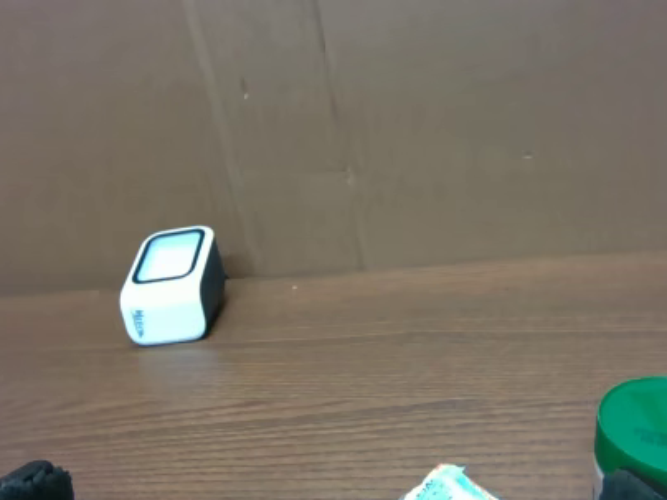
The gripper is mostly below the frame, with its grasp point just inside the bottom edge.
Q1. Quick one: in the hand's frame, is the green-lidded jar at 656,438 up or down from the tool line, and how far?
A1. 7.7 centimetres down

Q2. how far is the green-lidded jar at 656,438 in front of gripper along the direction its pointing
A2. 10.8 centimetres

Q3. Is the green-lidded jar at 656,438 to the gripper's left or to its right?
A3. right

